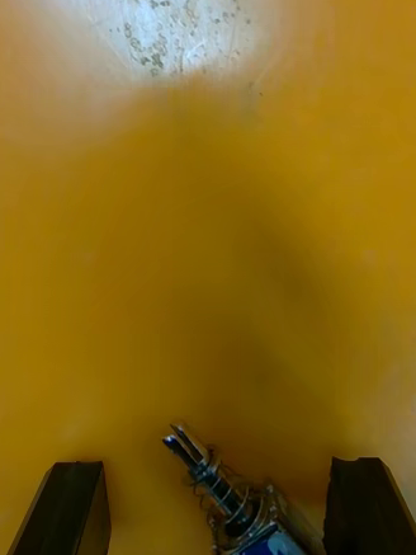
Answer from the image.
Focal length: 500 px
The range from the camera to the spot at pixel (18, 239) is 9.3 cm.
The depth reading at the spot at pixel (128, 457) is 10.5 cm.
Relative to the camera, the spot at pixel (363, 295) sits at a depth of 9.9 cm.
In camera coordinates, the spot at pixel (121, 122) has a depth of 8.9 cm.
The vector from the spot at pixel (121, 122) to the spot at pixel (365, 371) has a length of 6.9 cm.
